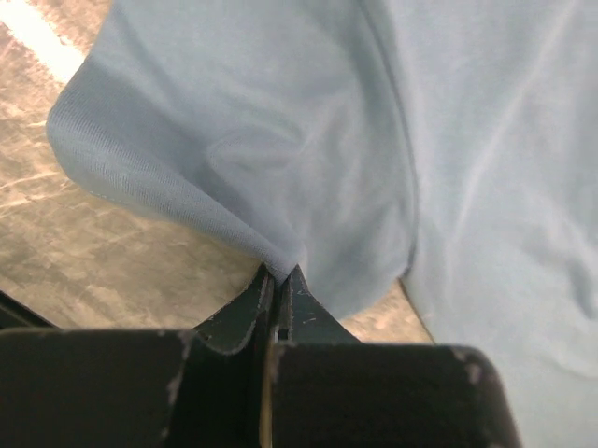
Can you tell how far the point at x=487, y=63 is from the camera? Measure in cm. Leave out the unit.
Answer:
19.5
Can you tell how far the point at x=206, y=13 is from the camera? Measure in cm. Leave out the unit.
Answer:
15.1
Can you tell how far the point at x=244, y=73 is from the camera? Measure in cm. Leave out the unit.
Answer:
16.4
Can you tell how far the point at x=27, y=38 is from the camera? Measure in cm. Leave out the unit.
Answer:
14.2
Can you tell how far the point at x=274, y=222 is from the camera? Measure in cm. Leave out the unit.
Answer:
19.3
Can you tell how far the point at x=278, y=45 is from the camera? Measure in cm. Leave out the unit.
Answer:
16.5
